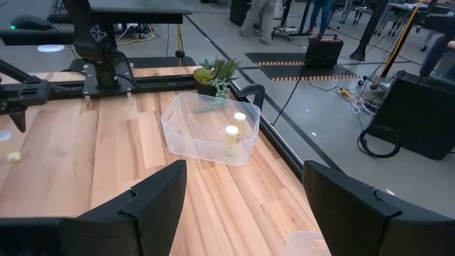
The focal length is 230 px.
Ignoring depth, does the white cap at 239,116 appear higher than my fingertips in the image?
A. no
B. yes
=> B. yes
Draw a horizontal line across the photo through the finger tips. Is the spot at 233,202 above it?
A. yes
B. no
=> B. no
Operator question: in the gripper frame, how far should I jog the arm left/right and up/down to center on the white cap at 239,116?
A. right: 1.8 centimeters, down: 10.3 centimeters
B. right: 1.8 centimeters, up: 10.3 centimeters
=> A. right: 1.8 centimeters, down: 10.3 centimeters
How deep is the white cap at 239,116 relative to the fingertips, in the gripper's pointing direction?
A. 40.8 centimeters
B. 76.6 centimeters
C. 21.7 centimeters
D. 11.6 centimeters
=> A. 40.8 centimeters
